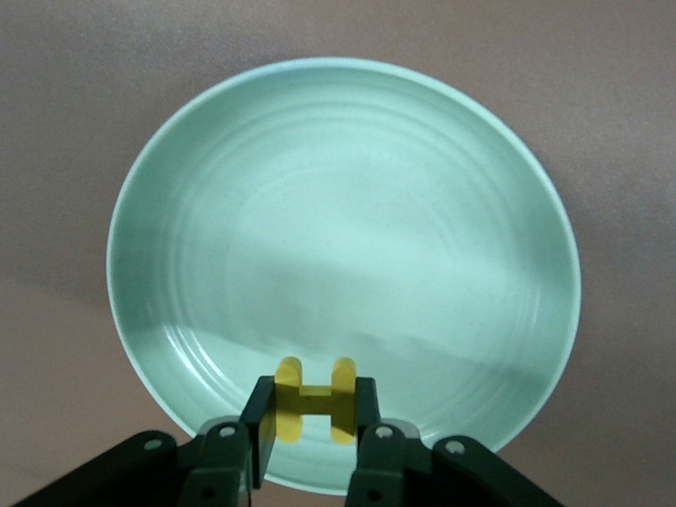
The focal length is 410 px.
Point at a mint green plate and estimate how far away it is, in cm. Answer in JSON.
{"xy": [330, 208], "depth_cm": 18.3}
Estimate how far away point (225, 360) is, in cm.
21.2
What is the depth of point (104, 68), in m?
0.177
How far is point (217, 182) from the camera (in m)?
0.182
